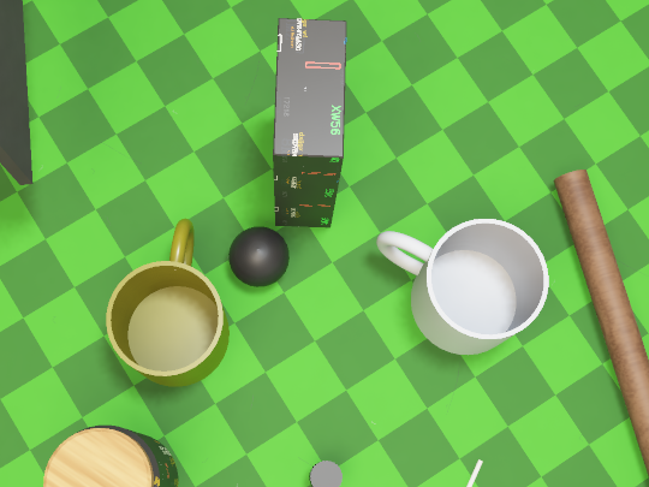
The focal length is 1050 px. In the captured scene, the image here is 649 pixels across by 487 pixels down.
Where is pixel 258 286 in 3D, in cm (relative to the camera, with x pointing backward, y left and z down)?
(-73.7, 4.6, 3.0)

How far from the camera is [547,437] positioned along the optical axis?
742mm

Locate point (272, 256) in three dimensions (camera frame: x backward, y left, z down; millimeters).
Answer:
(-722, 36, 9)

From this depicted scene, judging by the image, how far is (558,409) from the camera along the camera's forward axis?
2.448ft

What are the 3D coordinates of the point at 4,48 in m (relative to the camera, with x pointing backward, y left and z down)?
(-0.632, 0.192, -0.116)

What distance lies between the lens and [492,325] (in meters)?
0.754

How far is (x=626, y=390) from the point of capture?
73.2cm

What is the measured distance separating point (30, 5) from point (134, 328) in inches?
10.27

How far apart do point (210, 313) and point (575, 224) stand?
0.882ft

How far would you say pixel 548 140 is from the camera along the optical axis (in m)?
0.790

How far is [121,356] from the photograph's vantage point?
664mm

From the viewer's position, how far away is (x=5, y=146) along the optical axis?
609 millimetres

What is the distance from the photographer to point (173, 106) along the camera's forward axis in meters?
0.785

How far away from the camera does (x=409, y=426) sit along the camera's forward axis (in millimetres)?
740
